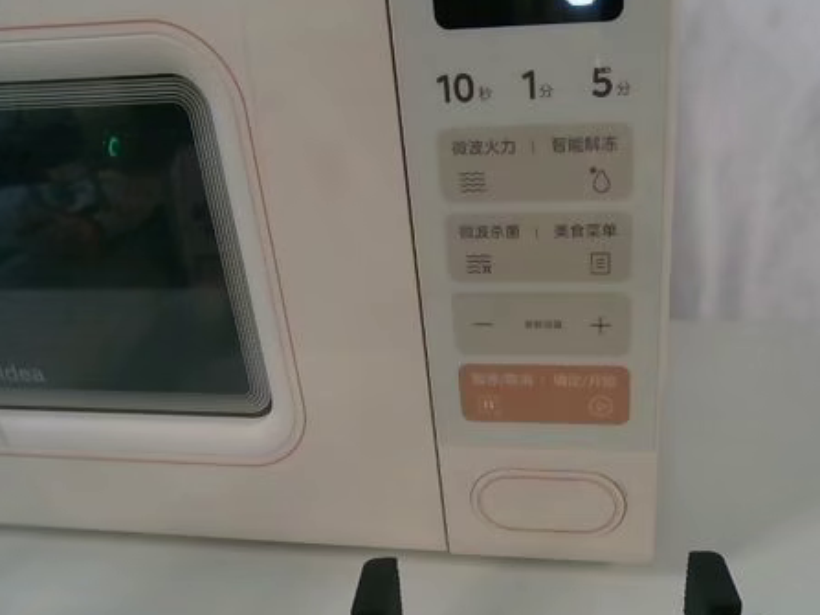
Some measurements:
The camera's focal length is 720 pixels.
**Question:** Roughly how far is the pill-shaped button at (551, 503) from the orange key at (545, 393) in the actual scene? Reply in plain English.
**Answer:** The pill-shaped button at (551, 503) and the orange key at (545, 393) sit about 4.7 cm from each other.

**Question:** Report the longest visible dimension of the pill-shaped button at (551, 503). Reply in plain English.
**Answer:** In real life, the pill-shaped button at (551, 503) is about 5.6 cm long.

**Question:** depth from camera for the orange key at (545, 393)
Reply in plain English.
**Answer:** The orange key at (545, 393) appears at a camera distance of 24.7 cm.

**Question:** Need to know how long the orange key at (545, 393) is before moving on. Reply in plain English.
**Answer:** Along its longest axis, the orange key at (545, 393) measures 5.7 cm.

